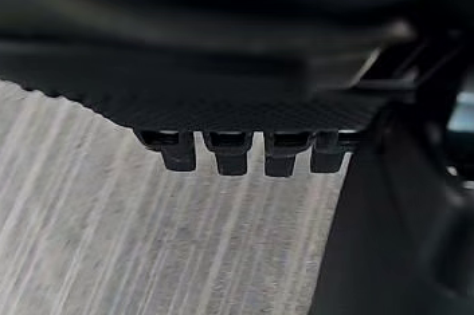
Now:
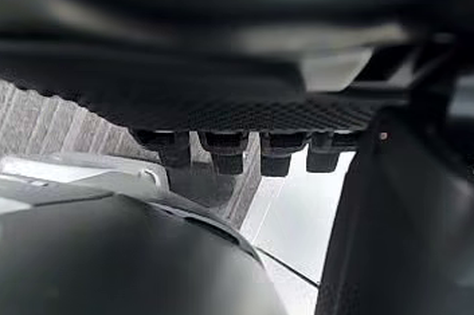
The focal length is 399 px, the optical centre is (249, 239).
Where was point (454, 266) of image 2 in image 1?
moved
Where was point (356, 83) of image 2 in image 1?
on the gripper
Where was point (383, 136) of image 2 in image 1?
on the gripper
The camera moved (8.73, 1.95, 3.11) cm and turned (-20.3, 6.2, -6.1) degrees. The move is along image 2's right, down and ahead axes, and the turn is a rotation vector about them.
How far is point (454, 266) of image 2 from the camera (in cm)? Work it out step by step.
Same point in image 1: it moved, so can't triangulate
Depth: about 4.7 cm
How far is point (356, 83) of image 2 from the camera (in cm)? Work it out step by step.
Same point in image 1: it moves with the camera, so can't triangulate
Depth: about 6.2 cm
